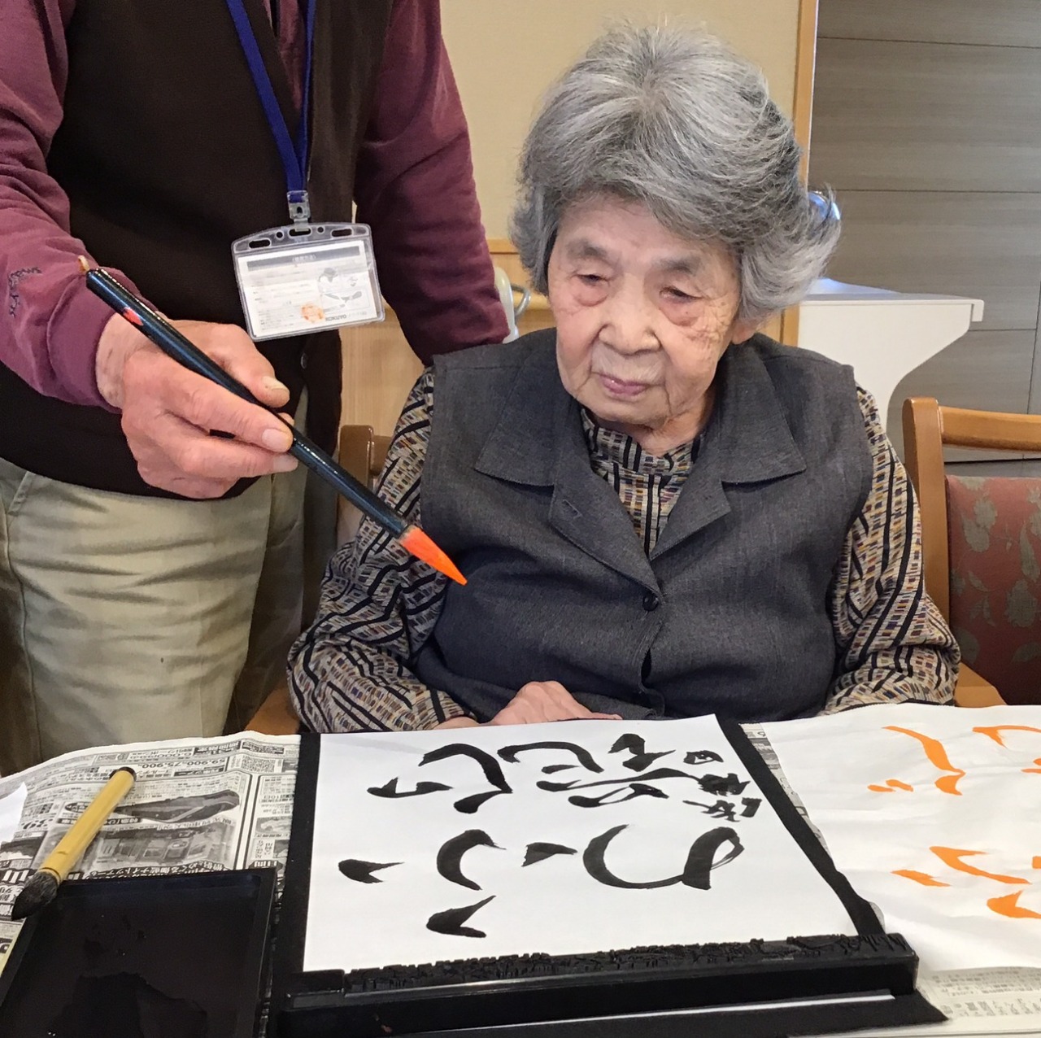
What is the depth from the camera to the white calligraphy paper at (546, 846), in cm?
72.8
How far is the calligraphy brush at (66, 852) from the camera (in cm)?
69.6
